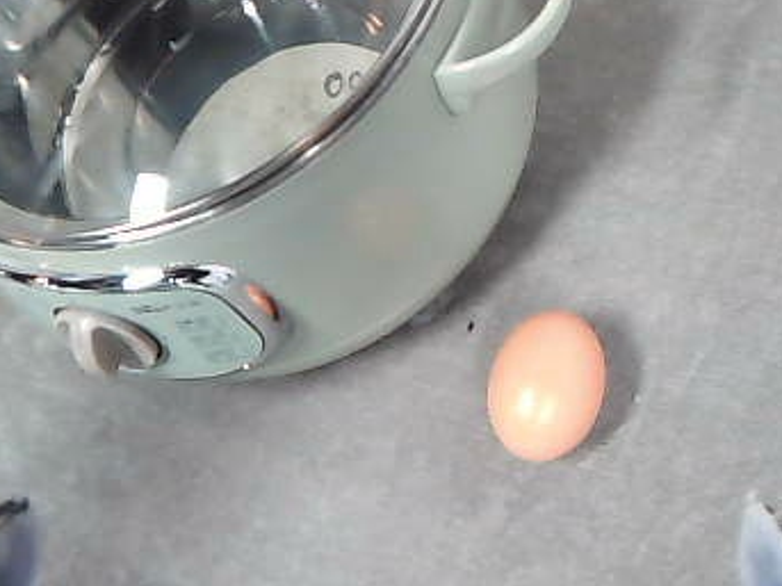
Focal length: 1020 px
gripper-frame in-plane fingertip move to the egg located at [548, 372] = right by 1.9 inches, down by 3.0 inches
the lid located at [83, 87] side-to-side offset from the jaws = left by 5.8 inches
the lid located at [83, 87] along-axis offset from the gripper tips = 14.0 inches
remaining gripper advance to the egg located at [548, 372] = 8.8 inches
